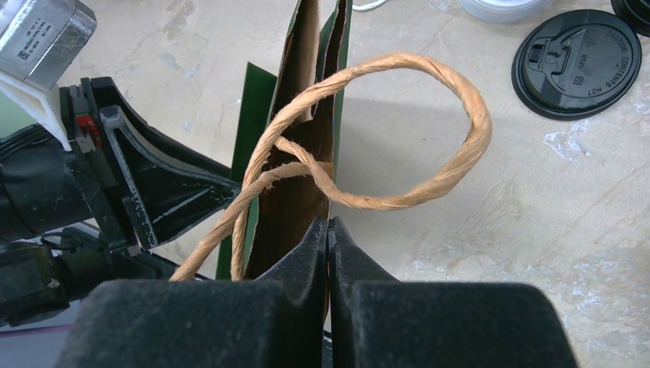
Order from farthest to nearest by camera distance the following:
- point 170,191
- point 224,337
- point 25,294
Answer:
point 25,294, point 170,191, point 224,337

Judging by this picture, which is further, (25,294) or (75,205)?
(25,294)

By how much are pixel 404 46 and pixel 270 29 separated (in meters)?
0.16

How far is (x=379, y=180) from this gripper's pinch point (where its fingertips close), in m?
0.20

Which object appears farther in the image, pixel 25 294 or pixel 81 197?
pixel 25 294

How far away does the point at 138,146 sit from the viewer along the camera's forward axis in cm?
19.6

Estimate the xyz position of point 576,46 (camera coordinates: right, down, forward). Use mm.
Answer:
(199, -116, 267)

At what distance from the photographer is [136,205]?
0.685 ft

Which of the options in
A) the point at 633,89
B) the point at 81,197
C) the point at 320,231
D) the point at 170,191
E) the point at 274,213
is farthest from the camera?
the point at 633,89

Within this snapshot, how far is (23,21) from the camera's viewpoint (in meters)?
0.15

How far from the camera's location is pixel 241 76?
1.312 ft

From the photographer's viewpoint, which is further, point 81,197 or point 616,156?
point 616,156

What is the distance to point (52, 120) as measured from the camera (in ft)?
0.55

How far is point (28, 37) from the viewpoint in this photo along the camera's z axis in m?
0.15

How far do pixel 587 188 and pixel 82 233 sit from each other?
0.63 meters

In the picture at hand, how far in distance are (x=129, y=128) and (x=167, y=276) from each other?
30.6cm

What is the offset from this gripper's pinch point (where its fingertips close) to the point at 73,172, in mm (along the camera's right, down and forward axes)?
(-141, -25, 33)

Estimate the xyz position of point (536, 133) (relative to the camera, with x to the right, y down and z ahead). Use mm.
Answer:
(182, -49, 291)

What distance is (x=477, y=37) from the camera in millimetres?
307

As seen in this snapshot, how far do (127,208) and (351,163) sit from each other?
21.2 centimetres

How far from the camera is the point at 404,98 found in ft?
1.09

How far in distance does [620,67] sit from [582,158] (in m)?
0.07

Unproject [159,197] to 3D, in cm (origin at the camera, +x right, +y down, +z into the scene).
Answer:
(-11.6, 0.5, 22.4)

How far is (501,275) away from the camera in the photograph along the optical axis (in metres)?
0.30

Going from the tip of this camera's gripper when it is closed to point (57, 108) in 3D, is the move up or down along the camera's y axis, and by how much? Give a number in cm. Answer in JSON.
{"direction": "up", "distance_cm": 5.8}

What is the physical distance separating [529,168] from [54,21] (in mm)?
340

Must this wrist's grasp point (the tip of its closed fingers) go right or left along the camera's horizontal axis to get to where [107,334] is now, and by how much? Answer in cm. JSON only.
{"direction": "left", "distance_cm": 1.9}
